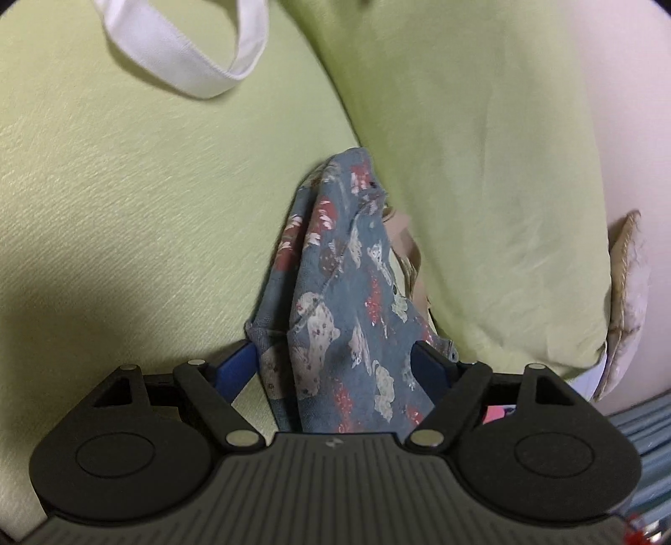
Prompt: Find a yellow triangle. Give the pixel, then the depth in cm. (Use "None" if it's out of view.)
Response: None

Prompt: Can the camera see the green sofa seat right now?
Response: yes

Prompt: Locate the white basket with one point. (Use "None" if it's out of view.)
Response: None

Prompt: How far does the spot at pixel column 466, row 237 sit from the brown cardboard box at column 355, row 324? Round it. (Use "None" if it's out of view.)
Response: None

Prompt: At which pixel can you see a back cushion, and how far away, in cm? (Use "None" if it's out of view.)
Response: column 461, row 147, 40 cm

